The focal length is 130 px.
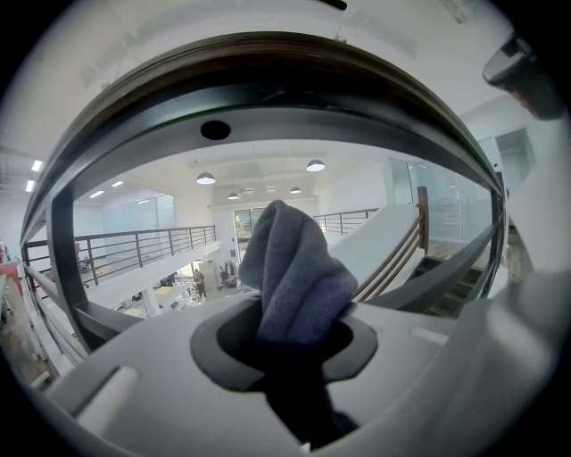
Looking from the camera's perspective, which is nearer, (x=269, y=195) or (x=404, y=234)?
(x=404, y=234)

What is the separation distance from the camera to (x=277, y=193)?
21.128 feet

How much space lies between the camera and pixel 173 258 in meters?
2.98

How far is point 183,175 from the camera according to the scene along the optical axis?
3705mm

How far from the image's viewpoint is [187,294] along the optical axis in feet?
12.36

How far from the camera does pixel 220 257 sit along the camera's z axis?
6.42 meters

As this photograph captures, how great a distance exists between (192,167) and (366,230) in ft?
18.04

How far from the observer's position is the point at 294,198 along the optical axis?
6596 millimetres

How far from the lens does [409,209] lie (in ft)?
5.31

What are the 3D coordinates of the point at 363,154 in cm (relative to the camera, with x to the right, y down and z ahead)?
(197.6, -186.4, 284.2)

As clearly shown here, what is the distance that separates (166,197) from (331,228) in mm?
6150

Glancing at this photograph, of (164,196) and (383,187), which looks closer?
(383,187)

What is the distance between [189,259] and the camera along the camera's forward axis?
12.243 feet

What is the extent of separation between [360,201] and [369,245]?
2.33 metres

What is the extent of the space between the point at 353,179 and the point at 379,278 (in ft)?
9.70

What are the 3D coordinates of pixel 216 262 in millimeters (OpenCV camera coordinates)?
(-3457, 1704, 6372)

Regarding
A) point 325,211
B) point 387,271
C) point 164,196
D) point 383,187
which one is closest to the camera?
point 387,271
